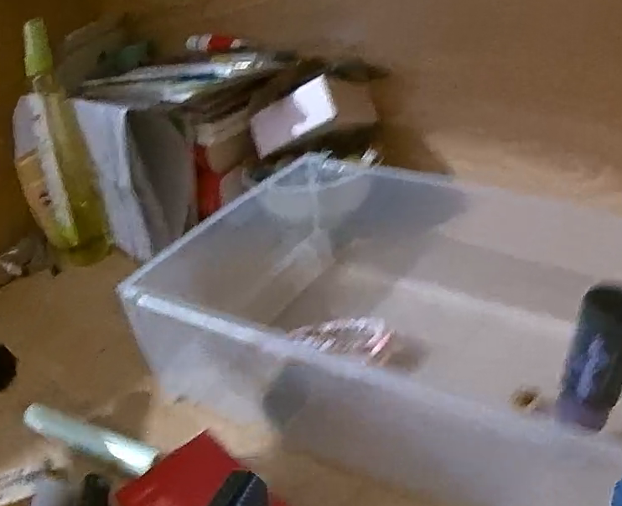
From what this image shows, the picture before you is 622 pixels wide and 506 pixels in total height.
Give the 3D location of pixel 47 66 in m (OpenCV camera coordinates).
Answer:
(-0.222, -0.157, 0.367)

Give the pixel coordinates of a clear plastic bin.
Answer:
(213, 325)

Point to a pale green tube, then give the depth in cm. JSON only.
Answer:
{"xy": [91, 444], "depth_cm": 24.4}

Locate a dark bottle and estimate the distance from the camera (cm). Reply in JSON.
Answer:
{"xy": [597, 358], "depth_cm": 15.6}

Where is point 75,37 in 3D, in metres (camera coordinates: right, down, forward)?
(-0.243, -0.218, 0.448)

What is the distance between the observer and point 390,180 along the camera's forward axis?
12.42 inches

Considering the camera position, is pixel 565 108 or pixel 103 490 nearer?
pixel 103 490

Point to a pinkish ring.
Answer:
(345, 338)

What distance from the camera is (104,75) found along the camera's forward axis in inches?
19.61

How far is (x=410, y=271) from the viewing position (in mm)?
343

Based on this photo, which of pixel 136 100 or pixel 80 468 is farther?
pixel 136 100

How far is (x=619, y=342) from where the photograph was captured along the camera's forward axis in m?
0.149

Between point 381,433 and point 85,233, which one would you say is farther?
point 85,233

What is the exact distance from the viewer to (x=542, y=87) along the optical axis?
33.3 cm

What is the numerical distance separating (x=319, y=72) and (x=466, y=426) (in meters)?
0.289

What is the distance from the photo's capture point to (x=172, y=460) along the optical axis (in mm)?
211

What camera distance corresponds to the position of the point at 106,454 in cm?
23.8

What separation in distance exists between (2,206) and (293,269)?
36.9cm

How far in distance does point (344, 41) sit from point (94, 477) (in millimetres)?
358

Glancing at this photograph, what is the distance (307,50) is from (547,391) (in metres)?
0.338

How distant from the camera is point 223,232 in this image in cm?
29.0
